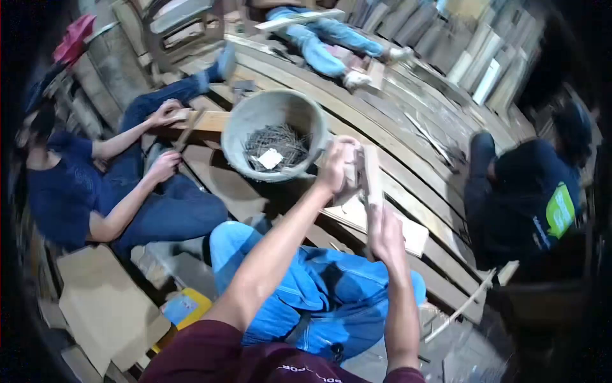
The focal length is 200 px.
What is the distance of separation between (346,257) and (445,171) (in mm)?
607

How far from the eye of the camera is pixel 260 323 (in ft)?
1.260

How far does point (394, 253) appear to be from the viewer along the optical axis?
306 mm

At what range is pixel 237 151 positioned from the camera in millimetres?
533

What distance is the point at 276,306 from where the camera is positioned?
44.0cm

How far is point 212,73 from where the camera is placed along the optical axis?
0.739 metres

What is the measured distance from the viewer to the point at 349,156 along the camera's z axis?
0.400 m

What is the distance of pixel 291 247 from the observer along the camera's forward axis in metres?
0.325

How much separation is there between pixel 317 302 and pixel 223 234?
0.310m

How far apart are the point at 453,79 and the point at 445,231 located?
4.429 feet

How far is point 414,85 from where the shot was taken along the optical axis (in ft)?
3.404

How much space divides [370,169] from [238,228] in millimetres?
330

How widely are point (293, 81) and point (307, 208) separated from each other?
68.0 cm

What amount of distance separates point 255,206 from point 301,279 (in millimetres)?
288

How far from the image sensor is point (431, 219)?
0.651 meters

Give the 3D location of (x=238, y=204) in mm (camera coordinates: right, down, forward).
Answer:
(-244, 51, 634)

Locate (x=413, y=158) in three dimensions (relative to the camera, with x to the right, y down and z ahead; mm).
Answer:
(429, -132, 732)

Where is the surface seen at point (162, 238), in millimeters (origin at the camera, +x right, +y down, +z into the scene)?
(-498, 164, 506)
